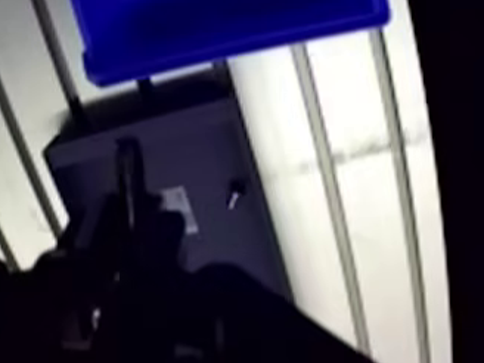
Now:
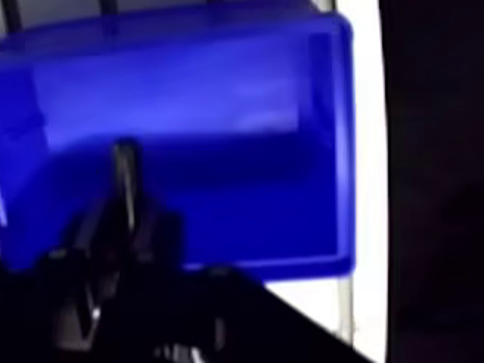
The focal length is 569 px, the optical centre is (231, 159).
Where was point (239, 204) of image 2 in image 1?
[288, 9]
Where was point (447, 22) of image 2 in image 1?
out of view
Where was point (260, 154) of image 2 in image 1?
out of view
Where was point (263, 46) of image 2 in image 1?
out of view
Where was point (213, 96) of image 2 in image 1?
out of view
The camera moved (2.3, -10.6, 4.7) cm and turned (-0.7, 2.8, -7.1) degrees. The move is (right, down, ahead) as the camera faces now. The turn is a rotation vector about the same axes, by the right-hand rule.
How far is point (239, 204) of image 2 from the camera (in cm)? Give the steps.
Match in image 1: (288, 9)
Lens distortion: too large to triangulate
Estimated depth ≈ 26.5 cm
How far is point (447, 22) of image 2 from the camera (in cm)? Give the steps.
Match in image 1: out of view, so can't triangulate
Estimated depth ≈ 112.5 cm
